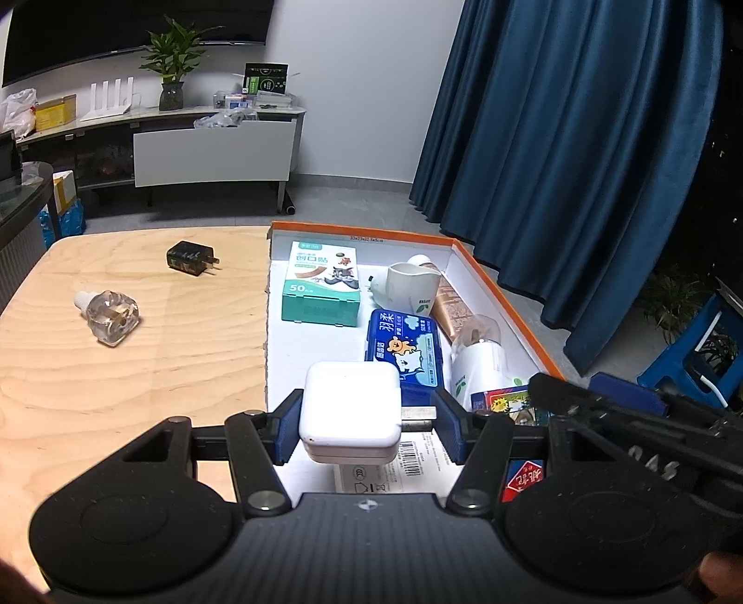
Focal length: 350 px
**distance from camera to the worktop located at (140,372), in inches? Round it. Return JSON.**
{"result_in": 9}

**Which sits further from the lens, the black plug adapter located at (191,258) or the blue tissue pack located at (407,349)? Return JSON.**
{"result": "black plug adapter"}

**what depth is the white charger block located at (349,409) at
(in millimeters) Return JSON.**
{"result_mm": 128}

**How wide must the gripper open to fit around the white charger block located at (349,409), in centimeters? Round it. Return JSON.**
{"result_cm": 4}

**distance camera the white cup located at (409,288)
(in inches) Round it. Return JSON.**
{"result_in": 12}

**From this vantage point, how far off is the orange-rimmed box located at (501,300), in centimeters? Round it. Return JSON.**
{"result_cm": 35}

